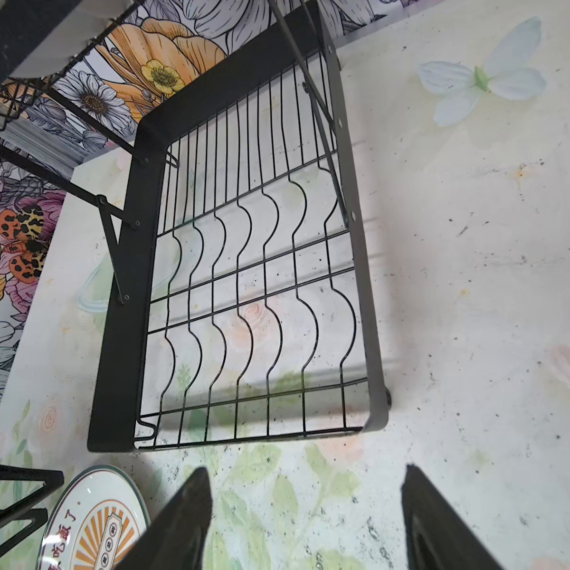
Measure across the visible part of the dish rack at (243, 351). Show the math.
Physical size ≈ 41.2 cm
Edge pixels: (210, 69), (240, 441)
Size in the image = √((240 - 210)² + (441 - 69)²) = 373 px
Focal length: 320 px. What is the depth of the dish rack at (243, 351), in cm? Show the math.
Distance = focal length · physical size / size in the image = 320 · 41.2 / 373 = 35.3 cm
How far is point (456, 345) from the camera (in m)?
0.246
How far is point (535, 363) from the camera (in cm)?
22.1
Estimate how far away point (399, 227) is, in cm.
29.4
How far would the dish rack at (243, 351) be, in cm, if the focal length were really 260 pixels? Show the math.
Distance = focal length · physical size / size in the image = 260 · 41.2 / 373 = 28.7 cm
